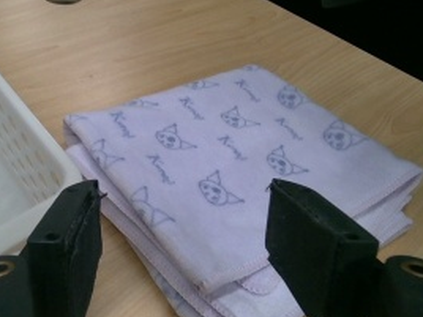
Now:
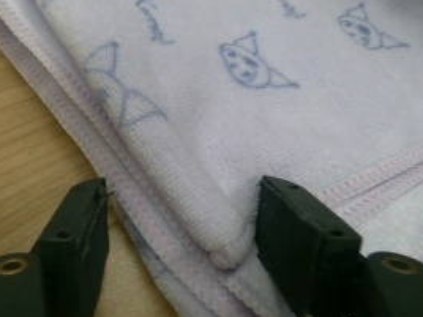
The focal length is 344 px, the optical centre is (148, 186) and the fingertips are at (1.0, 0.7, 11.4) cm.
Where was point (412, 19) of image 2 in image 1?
[312, 154]
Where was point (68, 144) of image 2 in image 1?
[126, 247]
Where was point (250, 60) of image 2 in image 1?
[216, 189]
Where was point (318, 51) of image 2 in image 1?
[254, 179]
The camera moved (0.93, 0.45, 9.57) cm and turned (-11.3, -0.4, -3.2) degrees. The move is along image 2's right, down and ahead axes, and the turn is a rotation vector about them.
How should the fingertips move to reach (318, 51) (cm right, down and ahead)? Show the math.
Same point in image 1: (254, 179)
Lens distortion: small
With the camera's turn undone = (254, 179) rotated by (11.3, 0.4, 3.2) degrees = (261, 116)
Parallax in y = 116 − 51 = 65 px
Pixels from centre = 116 − 186 = -70 px
Depth = (focal length × move down − pixels from centre × move ahead) ÷ parallax = (344 × 0.45 − (-70) × 9.57) ÷ 65 = (154.8 − (-669.9)) ÷ 65 = 824.7 ÷ 65 = 12.7 cm
Right of the camera = (x − centre x) × depth ÷ focal length = (318 − 148) × 12.7 ÷ 344 = 6.3 cm
Down from the camera = (y − centre y) × depth ÷ focal length = (51 − 186) × 12.7 ÷ 344 = -5.0 cm
Offset = (right, down, depth) − fingertips = (6.3, -5.0, 12.7) − (1.0, 0.7, 11.4) = (5.3, -5.7, 1.3) cm
Is that point where the fingertips would close? no
